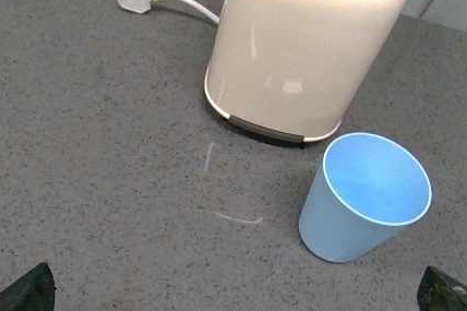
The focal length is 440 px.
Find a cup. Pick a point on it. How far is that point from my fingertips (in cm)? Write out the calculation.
Where the fingertips would meet: at (236, 280), depth ≈ 10.2 cm
Cup: at (371, 187), depth ≈ 34.4 cm
Forward = object depth - fingertip depth = 34.4 - 10.2 = 24.2 cm
Right of the fingertips ≈ 13.1 cm
Down from the fingertips ≈ -3.0 cm
Straight-line distance = √(forward² + right² + down²) = √(24.2² + 13.1² + (-3.0)²) = 27.7 cm
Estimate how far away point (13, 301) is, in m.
0.083
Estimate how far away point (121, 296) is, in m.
0.312
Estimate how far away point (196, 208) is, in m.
0.363
